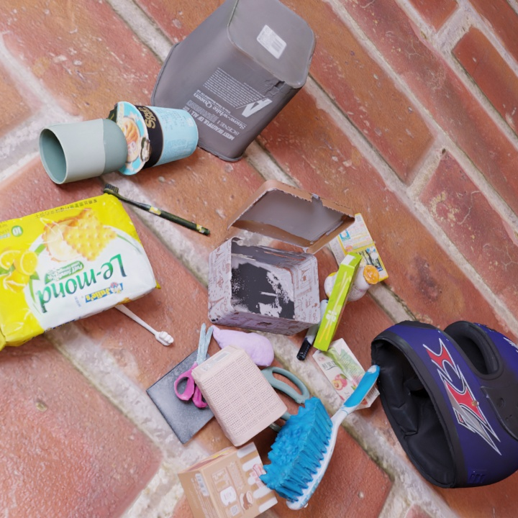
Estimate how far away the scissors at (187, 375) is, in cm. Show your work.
Edges: (203, 323), (195, 406)
Real size parallel to the image plane ≈ 12.6 cm
Size in the image = √((203 − 195)² + (406 − 323)²) = 83 px
Focal length ≈ 660 px
Distance = focal length × real size ÷ size in the image = 660 × 12.6 ÷ 83 = 100.2 cm
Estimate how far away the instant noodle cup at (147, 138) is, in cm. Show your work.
Edges: (107, 118), (193, 118)
Real size parallel to the image plane ≈ 13.6 cm
Size in the image = 193 − 107 = 86 px
Distance = focal length × real size ÷ size in the image = 660 × 13.6 ÷ 86 = 104.4 cm
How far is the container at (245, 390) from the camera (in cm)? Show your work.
Edges: (208, 357), (262, 430)
Real size parallel to the image plane ≈ 12.9 cm
Size in the image = √((262 − 208)² + (430 − 357)²) = 91 px
Distance = focal length × real size ÷ size in the image = 660 × 12.9 ÷ 91 = 93.6 cm
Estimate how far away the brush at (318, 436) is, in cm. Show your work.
Edges: (373, 365), (292, 509)
Real size parallel to the image plane ≈ 25.4 cm
Size in the image = √((373 − 292)² + (509 − 365)²) = 165 px
Distance = focal length × real size ÷ size in the image = 660 × 25.4 ÷ 165 = 101.6 cm
